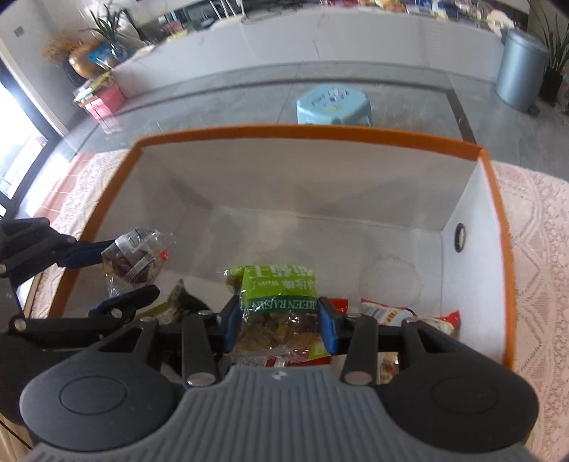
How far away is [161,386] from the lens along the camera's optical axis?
52 mm

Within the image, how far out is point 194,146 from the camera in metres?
0.19

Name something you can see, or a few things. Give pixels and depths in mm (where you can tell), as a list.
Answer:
- pastry (137, 257): 160 mm
- green raisin packet (277, 291): 122 mm
- box (309, 133): 159 mm
- light blue stool (334, 103): 749 mm
- pink lace cloth (533, 248)
- grey bin (519, 67)

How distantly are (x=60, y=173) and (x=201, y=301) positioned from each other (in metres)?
0.56

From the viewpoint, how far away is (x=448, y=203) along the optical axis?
0.18m

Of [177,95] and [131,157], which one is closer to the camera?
[131,157]

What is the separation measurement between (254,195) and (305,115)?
2.130 ft

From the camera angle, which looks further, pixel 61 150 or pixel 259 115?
pixel 61 150

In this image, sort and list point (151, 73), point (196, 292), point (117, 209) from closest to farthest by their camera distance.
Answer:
1. point (117, 209)
2. point (196, 292)
3. point (151, 73)

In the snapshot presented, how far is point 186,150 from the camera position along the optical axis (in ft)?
0.66

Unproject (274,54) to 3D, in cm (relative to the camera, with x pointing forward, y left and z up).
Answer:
(120.6, 3.7, 101.6)

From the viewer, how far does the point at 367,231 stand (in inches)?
9.06

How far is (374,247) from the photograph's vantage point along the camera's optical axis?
222mm

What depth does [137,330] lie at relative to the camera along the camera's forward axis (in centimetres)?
7.8

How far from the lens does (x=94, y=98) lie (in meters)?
1.40

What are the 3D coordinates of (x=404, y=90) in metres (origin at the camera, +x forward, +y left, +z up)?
(0.951, -0.543, 0.655)

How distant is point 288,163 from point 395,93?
1073mm

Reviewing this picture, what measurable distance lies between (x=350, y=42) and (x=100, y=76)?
174.9 centimetres
